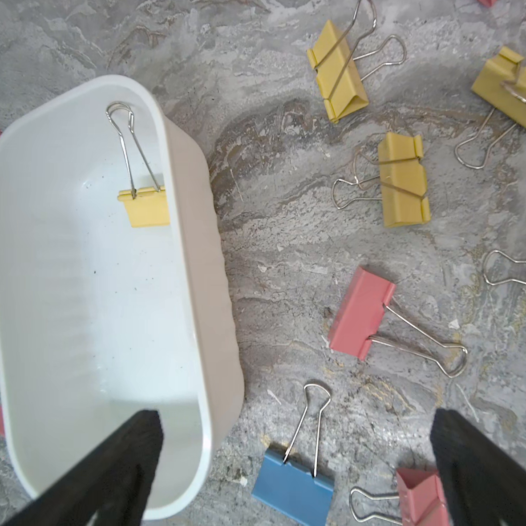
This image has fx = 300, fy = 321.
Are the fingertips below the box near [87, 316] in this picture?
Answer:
yes
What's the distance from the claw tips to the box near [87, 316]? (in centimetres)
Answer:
23.8 cm
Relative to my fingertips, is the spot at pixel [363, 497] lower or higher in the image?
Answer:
lower
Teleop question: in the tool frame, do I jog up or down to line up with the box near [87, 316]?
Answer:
down
